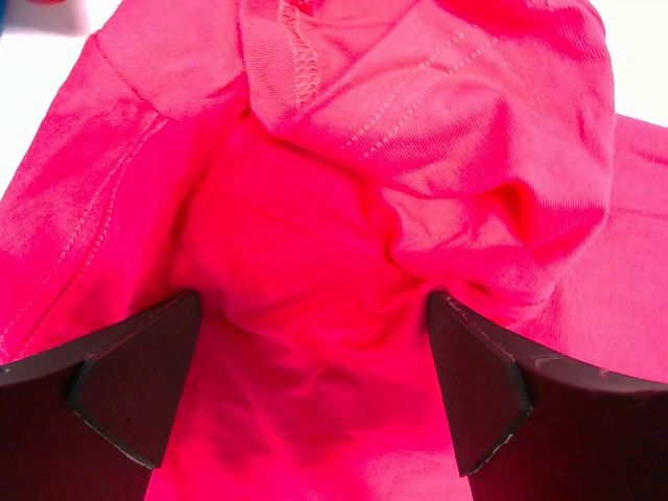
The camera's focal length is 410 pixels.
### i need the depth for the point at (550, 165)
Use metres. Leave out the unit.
0.125

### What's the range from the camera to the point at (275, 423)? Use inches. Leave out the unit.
5.8

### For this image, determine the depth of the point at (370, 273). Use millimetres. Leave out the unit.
142

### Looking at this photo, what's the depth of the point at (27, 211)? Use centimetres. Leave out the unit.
12.6

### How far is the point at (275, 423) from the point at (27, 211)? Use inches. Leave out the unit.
4.2

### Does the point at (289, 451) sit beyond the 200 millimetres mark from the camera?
no

